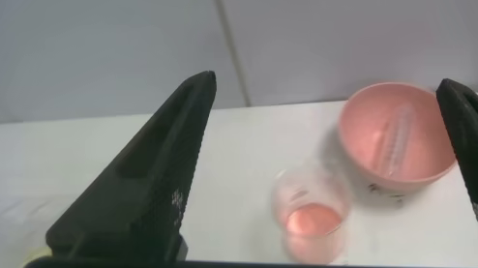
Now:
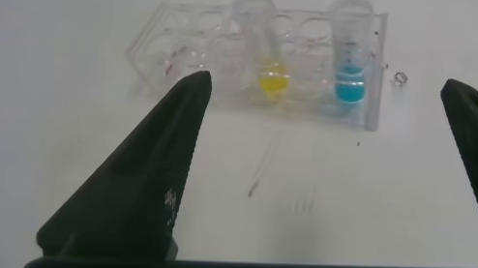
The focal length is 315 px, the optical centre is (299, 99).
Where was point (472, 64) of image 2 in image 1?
[233, 196]
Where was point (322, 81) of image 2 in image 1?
hidden
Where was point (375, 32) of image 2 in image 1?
hidden
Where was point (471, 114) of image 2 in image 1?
on the gripper
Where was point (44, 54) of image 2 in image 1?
out of view
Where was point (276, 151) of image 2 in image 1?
out of view
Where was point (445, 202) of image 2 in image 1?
out of view
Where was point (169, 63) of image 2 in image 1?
out of view
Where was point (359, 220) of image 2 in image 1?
out of view
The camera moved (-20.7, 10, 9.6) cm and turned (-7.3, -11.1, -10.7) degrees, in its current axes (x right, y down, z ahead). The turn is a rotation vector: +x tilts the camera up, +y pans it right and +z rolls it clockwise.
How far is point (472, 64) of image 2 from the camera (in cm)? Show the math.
Match in image 1: (233, 196)
Lens distortion: small
Without the rotation = (233, 196) rotated by (7.3, 11.1, 10.7) degrees = (283, 144)
Disparity in x = 283 - 472 = -189 px
Pixels from centre = 283 - 299 = -16 px
Depth = (focal length * move right - pixels from centre * move ahead) / disparity = (315 * (-20.7) - (-16) * 9.6) / (-189) = (-6520.5 - (-153.6)) / (-189) = -6366.9 / (-189) = 33.7 cm
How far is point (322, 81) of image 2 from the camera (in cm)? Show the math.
Match in image 1: hidden, so can't triangulate
Depth ~ 30.3 cm
